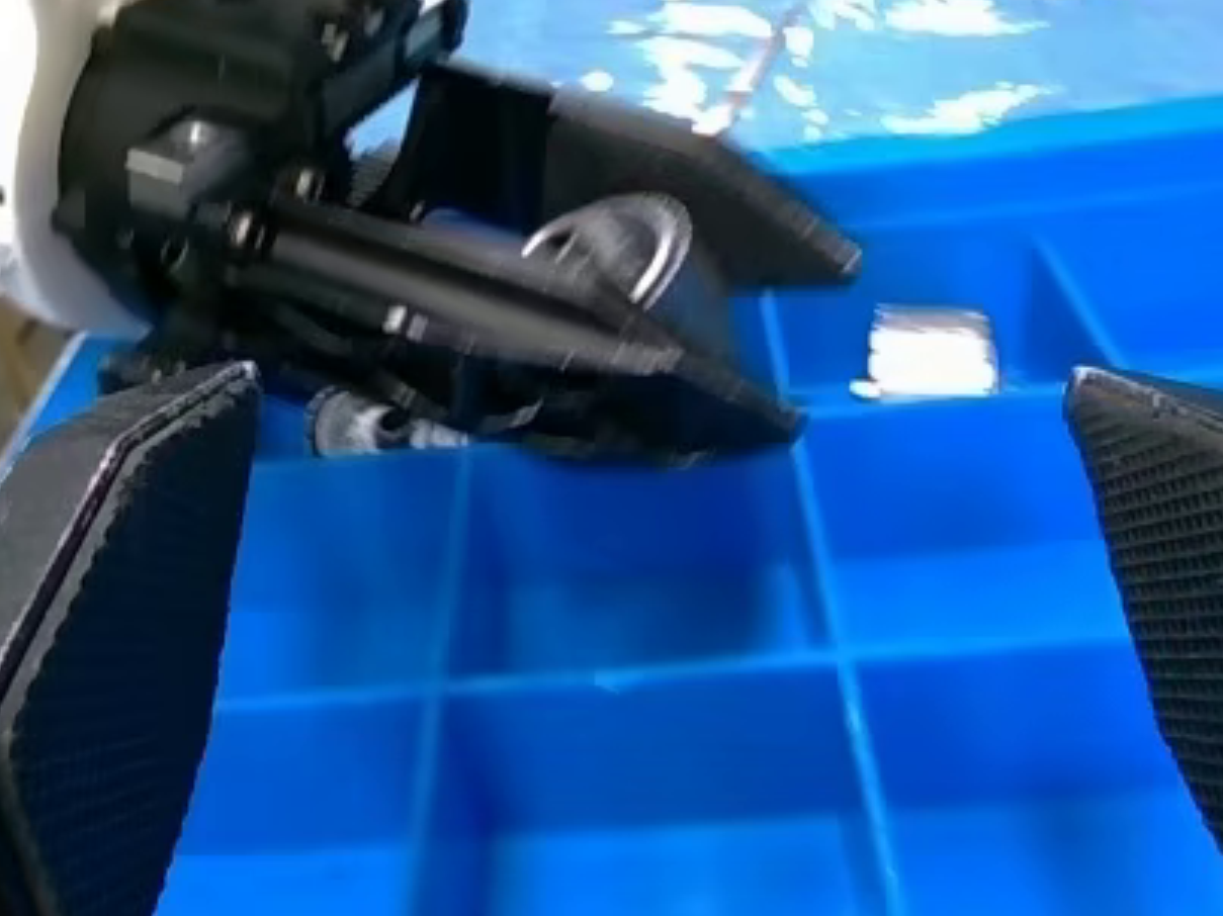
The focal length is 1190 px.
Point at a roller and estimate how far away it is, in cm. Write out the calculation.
Position in the image: (927, 353)
Edges: (869, 354), (996, 354)
Apparent size = 996 - 869 = 127 px
Real size: about 2.2 cm
Depth = focal length * real size / apparent size = 1190 * 2.2 / 127 = 20.6 cm
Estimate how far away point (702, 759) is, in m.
0.17
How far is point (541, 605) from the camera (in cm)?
20.8
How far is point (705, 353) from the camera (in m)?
0.15
